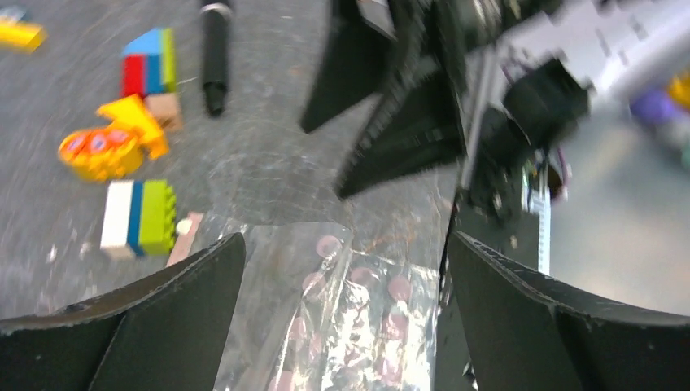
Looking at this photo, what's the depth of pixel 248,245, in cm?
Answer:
Maybe 35.6 cm.
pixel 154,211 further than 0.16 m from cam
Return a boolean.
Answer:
true
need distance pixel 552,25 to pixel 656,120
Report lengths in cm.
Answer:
My estimate is 24.8 cm.
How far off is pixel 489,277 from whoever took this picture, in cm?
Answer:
10.4 cm.
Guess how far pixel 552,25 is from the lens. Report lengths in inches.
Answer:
About 24.6 in.
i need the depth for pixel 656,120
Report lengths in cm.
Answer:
Somewhere near 61.5 cm.
